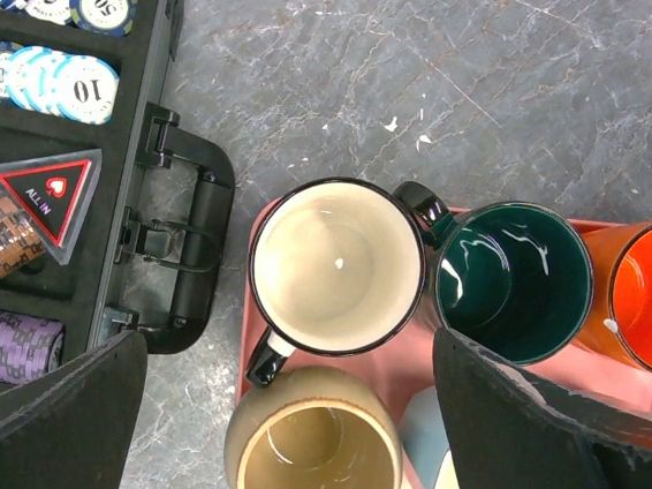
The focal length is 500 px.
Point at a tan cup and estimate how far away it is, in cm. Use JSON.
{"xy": [311, 438], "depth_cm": 33.2}
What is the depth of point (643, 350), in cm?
31.3
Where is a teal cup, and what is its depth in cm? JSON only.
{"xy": [514, 273], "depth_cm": 33.3}
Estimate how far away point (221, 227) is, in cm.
32.4
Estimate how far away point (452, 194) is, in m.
0.349
